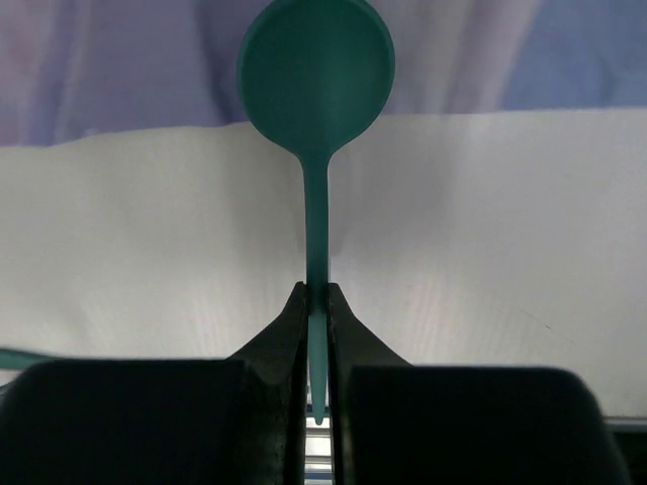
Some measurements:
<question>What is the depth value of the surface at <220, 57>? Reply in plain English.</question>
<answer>Measured from the camera, the surface at <220, 57> is 11.2 centimetres away.</answer>
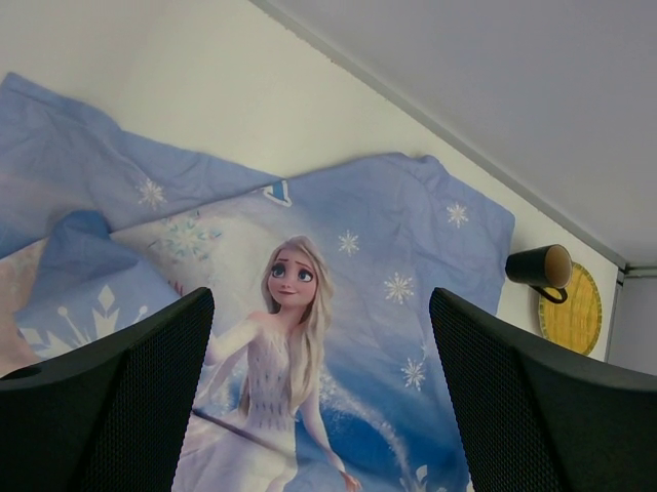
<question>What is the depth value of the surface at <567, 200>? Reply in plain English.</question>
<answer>Measured from the camera, the surface at <567, 200> is 72.3 centimetres away.</answer>
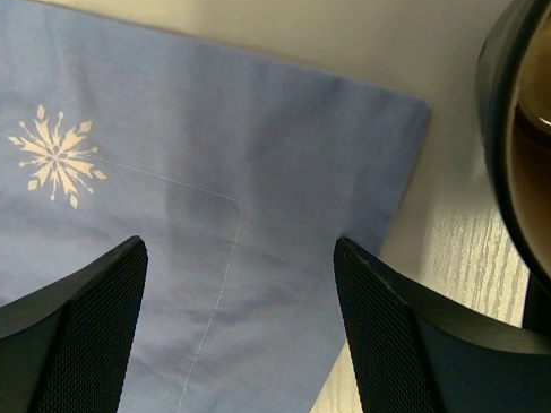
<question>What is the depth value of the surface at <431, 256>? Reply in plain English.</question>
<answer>Measured from the camera, the surface at <431, 256> is 14.3 centimetres away.</answer>
